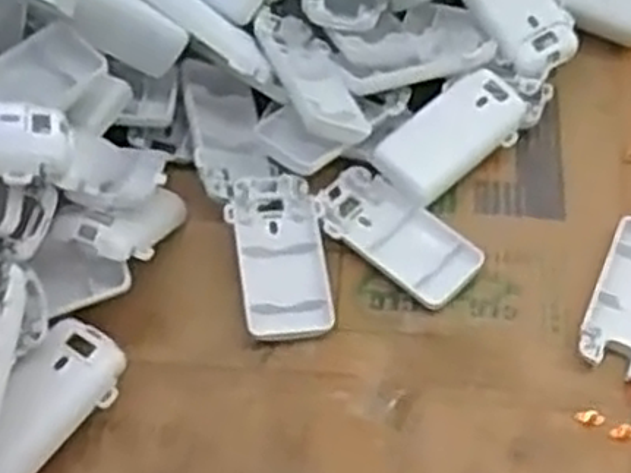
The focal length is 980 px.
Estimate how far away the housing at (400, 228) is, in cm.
54.8
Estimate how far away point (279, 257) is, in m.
0.526
